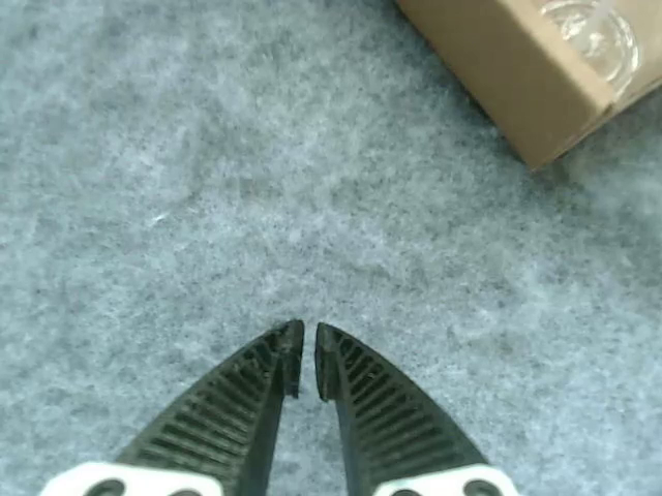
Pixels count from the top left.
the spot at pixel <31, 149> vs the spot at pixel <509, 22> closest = spot at pixel <509, 22>
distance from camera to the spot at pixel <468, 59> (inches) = 5.1
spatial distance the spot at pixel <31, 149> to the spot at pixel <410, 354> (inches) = 5.3
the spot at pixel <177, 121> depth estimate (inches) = 5.8
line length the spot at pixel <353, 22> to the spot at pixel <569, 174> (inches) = 3.2
